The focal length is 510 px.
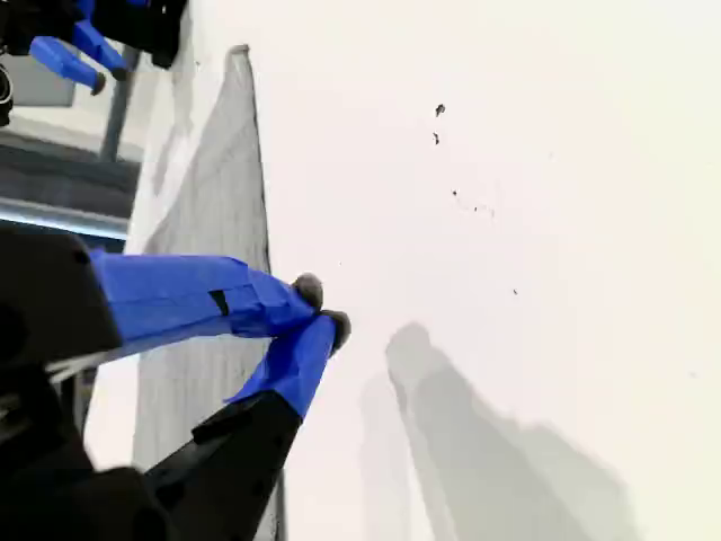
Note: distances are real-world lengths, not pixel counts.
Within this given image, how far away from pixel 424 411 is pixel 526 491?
3.7cm

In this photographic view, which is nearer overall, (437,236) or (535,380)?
(535,380)

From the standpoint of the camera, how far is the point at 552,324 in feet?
0.36

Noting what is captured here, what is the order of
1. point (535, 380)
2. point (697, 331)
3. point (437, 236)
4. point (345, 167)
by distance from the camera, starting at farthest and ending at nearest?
point (345, 167), point (437, 236), point (535, 380), point (697, 331)

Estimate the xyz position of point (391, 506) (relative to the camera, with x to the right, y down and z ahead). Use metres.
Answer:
(0.008, 0.068, 0.146)

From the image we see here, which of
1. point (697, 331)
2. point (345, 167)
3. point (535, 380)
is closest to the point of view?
point (697, 331)

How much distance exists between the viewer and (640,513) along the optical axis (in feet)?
0.30

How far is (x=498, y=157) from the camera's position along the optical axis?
0.13 metres

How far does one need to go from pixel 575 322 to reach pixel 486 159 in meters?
0.05

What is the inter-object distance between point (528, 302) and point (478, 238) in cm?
2.4

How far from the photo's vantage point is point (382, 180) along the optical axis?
17.4 cm

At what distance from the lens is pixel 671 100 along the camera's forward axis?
0.313ft

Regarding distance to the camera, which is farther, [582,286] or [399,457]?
[399,457]

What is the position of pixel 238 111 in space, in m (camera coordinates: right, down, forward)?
(-0.082, -0.103, 0.332)

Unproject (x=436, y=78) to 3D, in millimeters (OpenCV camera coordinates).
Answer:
(22, -58, 156)

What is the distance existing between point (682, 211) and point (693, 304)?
0.66 inches

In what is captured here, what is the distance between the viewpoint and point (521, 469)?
4.43 inches

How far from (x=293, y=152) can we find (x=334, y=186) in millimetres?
50

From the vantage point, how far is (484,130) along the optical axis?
136 mm

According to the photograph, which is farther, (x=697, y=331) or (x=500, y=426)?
(x=500, y=426)

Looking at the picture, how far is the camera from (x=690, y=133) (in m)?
0.09

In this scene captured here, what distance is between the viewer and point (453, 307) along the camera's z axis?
0.14 m
